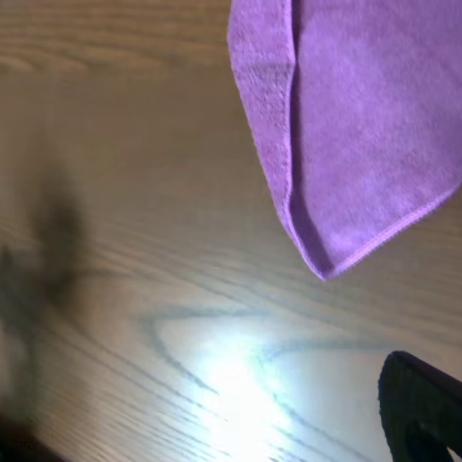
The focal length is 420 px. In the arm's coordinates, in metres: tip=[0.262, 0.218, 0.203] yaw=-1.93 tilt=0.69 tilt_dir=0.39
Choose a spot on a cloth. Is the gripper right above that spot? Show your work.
Cloth: pixel (362, 72)
Going straight down, the gripper lands at: (331, 298)
Offset right in the picture ≈ 0.023 m
Offset up in the picture ≈ 0.146 m
Picture right, in the arm's axes = (cos(yaw), sin(yaw)) = (cos(-1.93), sin(-1.93)) = (-0.352, -0.936)
Picture up, in the arm's axes = (-sin(yaw), cos(yaw)) = (0.936, -0.352)
Move = offset right × picture right + offset up × picture up = 0.023 × (-0.352, -0.936) + 0.146 × (0.936, -0.352) = (0.129, -0.073) m
New position = tip + move = (0.262, 0.218) + (0.129, -0.073) = (0.391, 0.145) m
Length of the move = √(0.129² + (-0.073)²) = 0.148 m
Lined up (within 0.02 m)? 0.148 ≥ 0.02, so no
